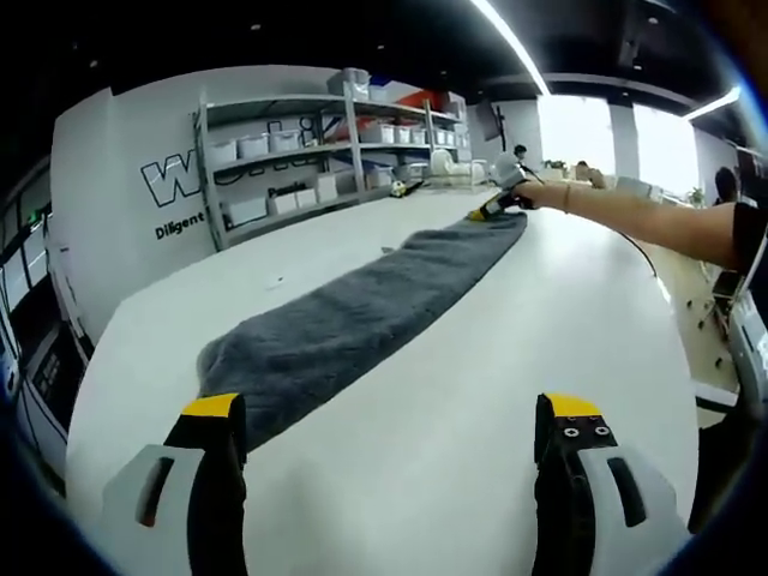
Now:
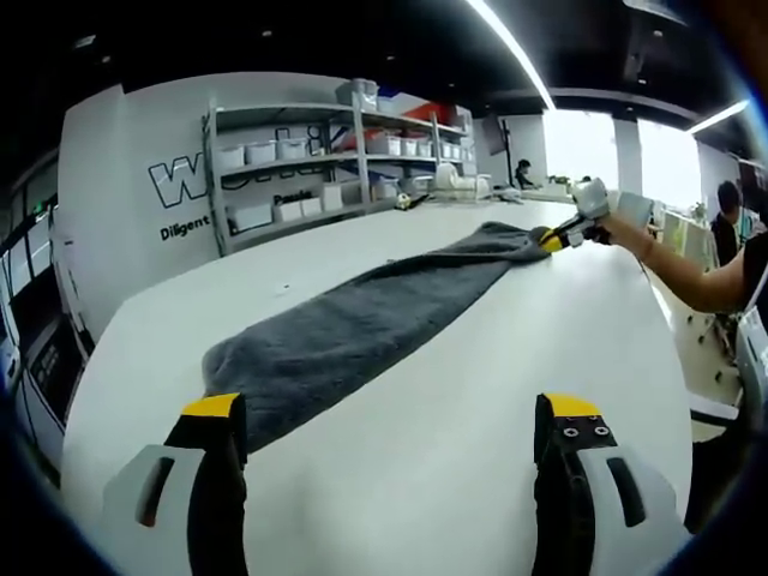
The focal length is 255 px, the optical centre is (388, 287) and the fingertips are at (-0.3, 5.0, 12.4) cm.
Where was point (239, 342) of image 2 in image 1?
[231, 339]
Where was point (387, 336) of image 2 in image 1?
[382, 326]
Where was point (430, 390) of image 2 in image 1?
[426, 382]
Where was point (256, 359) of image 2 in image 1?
[249, 355]
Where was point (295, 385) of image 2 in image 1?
[289, 381]
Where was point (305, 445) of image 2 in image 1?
[301, 442]
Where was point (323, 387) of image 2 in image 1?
[316, 381]
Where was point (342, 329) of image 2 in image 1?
[337, 321]
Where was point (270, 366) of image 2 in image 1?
[264, 362]
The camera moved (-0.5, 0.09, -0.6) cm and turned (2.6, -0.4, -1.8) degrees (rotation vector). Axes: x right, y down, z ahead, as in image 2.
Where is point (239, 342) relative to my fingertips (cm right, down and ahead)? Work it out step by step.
Match in image 1: (231, 339)
Lens distortion: too large to triangulate
Depth ≈ 23.6 cm
Right of the camera ≈ -16.1 cm
Down from the camera ≈ 5.9 cm
Offset = (right, down, depth) − fingertips = (-16.1, 5.9, 23.6) − (-0.3, 5.0, 12.4) = (-15.8, 0.9, 11.2) cm
Between the fingers? no
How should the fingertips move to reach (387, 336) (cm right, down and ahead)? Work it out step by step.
Match in image 1: (382, 326)
Lens distortion: small
Without the rotation = (382, 326) rotated by (-2.6, 0.4, 1.8) degrees = (382, 338)
Parallax in x = 382 − 387 = -5 px, too small to triangulate
Depth ≈ 25.3 cm
Right of the camera = (x − centre x) × depth / focal length = (387 − 388) × 25.3 / 255 = -0.1 cm
Down from the camera = (y − centre y) × depth / focal length = (336 − 287) × 25.3 / 255 = 4.9 cm
Offset = (right, down, depth) − fingertips = (-0.1, 4.9, 25.3) − (-0.3, 5.0, 12.4) = (0.2, -0.1, 12.9) cm
Between the fingers? no
